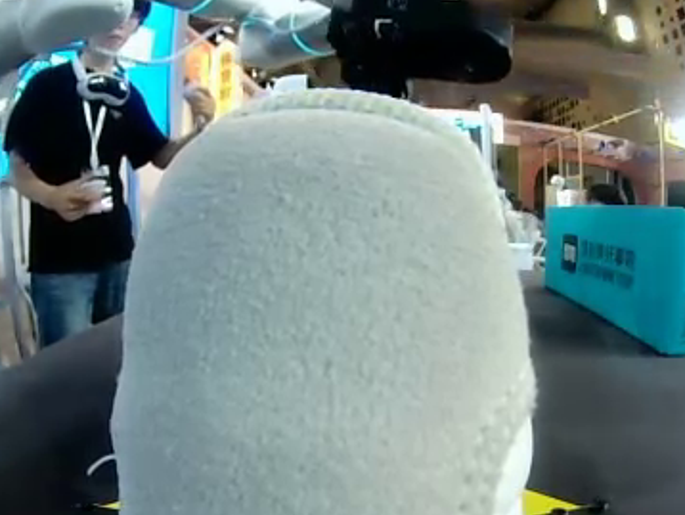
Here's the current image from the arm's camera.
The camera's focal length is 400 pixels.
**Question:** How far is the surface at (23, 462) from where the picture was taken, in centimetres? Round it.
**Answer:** Close to 15 centimetres.

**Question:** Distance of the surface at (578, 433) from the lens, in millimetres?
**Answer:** Close to 180 millimetres.

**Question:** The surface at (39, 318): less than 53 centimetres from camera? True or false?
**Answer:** false

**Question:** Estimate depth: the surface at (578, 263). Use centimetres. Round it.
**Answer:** The depth is 50 centimetres.

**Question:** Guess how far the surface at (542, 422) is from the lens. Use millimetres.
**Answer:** Around 199 millimetres.

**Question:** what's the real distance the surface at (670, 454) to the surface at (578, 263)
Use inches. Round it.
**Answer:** My estimate is 16 inches.

